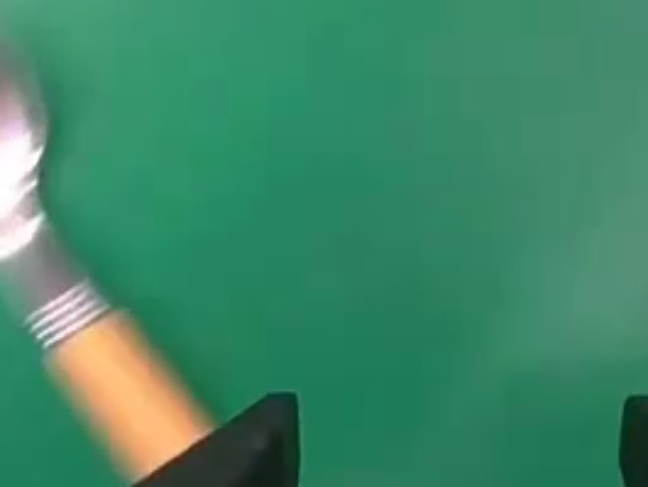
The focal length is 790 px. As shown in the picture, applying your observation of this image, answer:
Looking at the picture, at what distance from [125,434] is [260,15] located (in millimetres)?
94

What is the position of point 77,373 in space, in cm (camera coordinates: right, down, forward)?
(-5.2, 2.8, 17.2)

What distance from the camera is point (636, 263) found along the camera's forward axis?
0.528ft

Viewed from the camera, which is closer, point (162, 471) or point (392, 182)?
point (162, 471)

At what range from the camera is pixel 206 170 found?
0.583 ft

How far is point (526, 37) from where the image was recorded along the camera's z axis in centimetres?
16.8

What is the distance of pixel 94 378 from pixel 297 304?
4.5 cm

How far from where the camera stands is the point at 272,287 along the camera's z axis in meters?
0.174

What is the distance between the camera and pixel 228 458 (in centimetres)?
8.2

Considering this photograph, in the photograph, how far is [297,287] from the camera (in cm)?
17.3

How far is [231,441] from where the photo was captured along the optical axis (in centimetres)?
8.8

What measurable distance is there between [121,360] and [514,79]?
103 millimetres

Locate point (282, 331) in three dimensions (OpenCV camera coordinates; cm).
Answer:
(-0.9, 1.9, 17.3)

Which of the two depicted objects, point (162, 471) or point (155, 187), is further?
point (155, 187)

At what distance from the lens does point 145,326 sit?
17.8 cm

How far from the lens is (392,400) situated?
0.168 m

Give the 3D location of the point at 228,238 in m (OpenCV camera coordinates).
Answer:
(-0.020, -0.001, 0.176)

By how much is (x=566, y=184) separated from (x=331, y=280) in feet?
0.177

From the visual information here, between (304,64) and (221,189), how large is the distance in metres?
0.033
